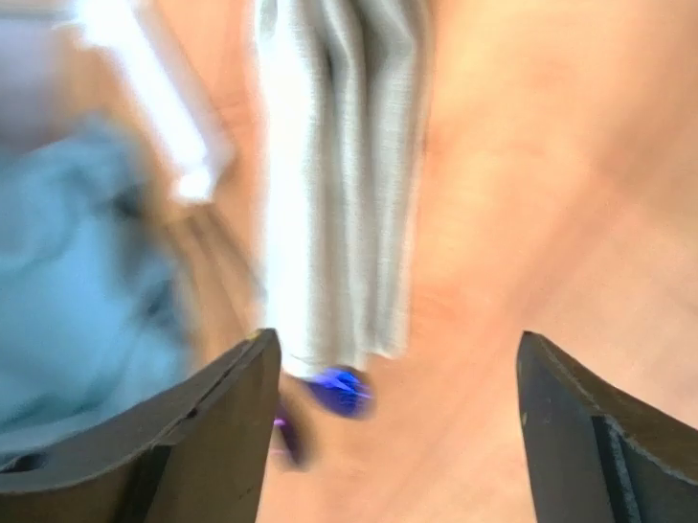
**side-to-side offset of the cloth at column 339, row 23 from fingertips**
1.0 in to the left, approximately.

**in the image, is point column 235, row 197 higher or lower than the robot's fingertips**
Point column 235, row 197 is higher in the image.

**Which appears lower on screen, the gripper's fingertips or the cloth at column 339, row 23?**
In the picture, the gripper's fingertips appear lower than the cloth at column 339, row 23.

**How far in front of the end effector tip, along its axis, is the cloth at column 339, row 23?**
I'd say 6.4 in.

